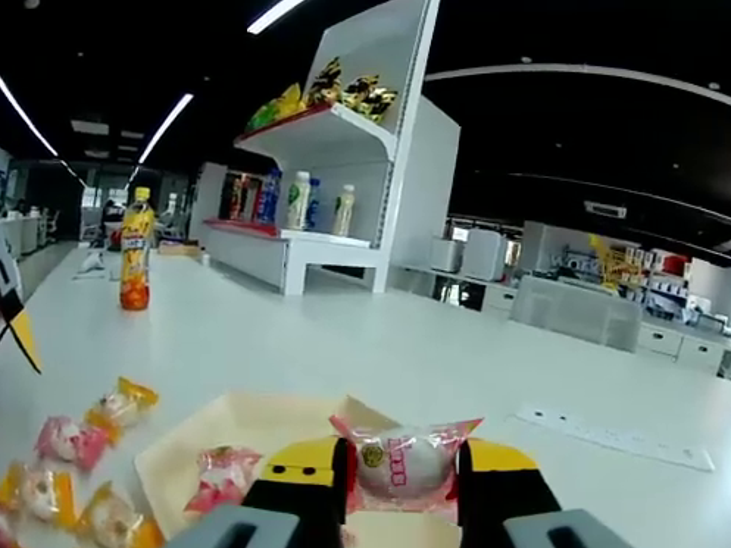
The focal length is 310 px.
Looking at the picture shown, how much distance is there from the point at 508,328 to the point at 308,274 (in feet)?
2.58

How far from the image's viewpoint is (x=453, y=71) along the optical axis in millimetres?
2345

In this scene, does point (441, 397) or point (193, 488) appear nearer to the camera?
point (193, 488)

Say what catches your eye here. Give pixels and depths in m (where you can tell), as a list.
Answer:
- orange drink bottle [136, 249]
- white power strip [615, 435]: 0.243 m
- bowl [286, 420]: 0.240 m
- pink marshmallow packet [403, 467]: 0.089 m
- white shelf [337, 188]: 1.074 m

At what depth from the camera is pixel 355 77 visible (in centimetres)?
110.8

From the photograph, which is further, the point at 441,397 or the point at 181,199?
the point at 181,199

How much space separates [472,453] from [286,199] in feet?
3.36

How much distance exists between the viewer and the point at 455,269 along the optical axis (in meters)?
2.53

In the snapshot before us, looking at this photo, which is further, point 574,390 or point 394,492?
point 574,390

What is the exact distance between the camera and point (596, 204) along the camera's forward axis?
403.3 centimetres

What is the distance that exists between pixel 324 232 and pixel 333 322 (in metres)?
0.51

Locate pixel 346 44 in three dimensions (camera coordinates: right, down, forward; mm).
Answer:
(-126, -1089, 1179)

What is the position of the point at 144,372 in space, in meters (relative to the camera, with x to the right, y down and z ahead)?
(-0.256, 0.105, 0.275)

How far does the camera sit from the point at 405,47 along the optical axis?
3.116 feet

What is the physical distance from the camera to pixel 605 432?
25.3 centimetres

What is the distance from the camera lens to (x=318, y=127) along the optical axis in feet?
2.89

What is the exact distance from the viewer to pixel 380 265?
102.1 centimetres

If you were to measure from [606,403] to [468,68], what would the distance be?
2.85 meters
